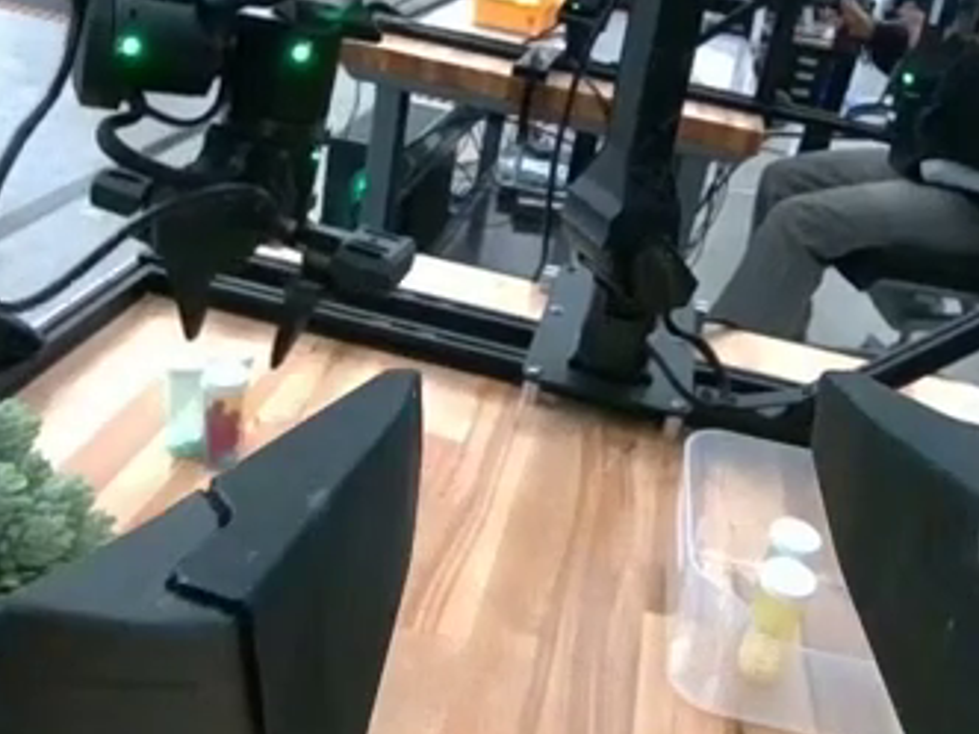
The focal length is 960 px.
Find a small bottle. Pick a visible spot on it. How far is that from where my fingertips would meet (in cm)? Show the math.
Where the fingertips would meet: pixel (637, 419), depth ≈ 11.0 cm
Small bottle: pixel (788, 582), depth ≈ 45.9 cm
Ahead = object depth − fingertip depth = 45.9 − 11.0 = 34.9 cm
Right of the fingertips ≈ 10.5 cm
Down from the fingertips ≈ 14.0 cm
Total distance = √(ahead² + right² + down²) = √(34.9² + 10.5² + 14.0²) = 39.0 cm
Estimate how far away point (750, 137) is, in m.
1.60
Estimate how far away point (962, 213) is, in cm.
157.1
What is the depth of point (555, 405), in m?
0.69
